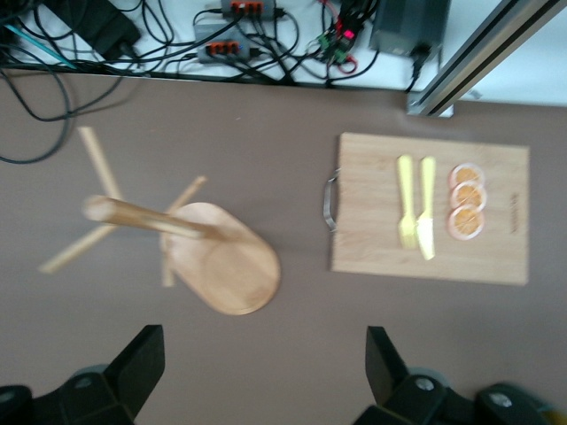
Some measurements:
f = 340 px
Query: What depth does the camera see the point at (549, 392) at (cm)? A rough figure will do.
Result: 57 cm from the camera.
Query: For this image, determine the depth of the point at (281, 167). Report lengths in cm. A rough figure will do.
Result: 61 cm.
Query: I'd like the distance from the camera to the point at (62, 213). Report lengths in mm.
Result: 598 mm.
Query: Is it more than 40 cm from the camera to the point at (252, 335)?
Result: Yep
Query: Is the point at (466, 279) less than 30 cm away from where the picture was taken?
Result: Nope
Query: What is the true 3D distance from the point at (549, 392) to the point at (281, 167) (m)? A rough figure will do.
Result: 0.59 m
